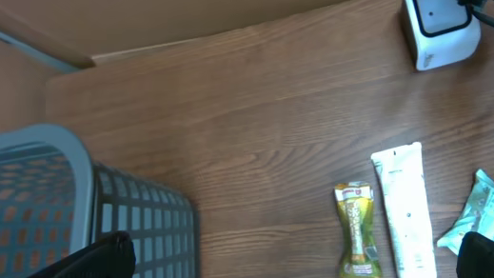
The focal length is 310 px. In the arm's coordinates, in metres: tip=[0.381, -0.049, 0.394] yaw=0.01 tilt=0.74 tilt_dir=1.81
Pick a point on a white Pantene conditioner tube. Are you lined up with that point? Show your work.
White Pantene conditioner tube: pixel (398, 162)
Spot straight below the gripper: (341, 228)
Offset right in the image ≈ 0.087 m
Offset up in the image ≈ 0.094 m
Image right, in the arm's axes = (cos(yaw), sin(yaw)) = (cos(0.01), sin(0.01)) = (1.000, 0.010)
Image up, in the arm's axes = (-sin(yaw), cos(yaw)) = (-0.010, 1.000)
Move = offset right · image right + offset up · image up = 0.087 · (1.000, 0.010) + 0.094 · (-0.010, 1.000) = (0.086, 0.095) m
Goal = tip + move = (0.381, -0.049) + (0.086, 0.095) = (0.467, 0.046) m
Length of the move = √(0.086² + 0.095²) = 0.128 m
Lined up (within 0.02 m)? 0.128 ≥ 0.02, so no
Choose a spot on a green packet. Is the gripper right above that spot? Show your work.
Green packet: pixel (360, 266)
Spot straight below the gripper: (341, 228)
Offset right in the image ≈ 0.027 m
Offset up in the image ≈ -0.046 m
Image right, in the arm's axes = (cos(yaw), sin(yaw)) = (cos(0.01), sin(0.01)) = (1.000, 0.010)
Image up, in the arm's axes = (-sin(yaw), cos(yaw)) = (-0.010, 1.000)
Move = offset right · image right + offset up · image up = 0.027 · (1.000, 0.010) + (-0.046) · (-0.010, 1.000) = (0.027, -0.046) m
Goal = tip + move = (0.381, -0.049) + (0.027, -0.046) = (0.408, -0.095) m
Length of the move = √(0.027² + (-0.046)²) = 0.053 m
Lined up (within 0.02 m)? 0.053 ≥ 0.02, so no
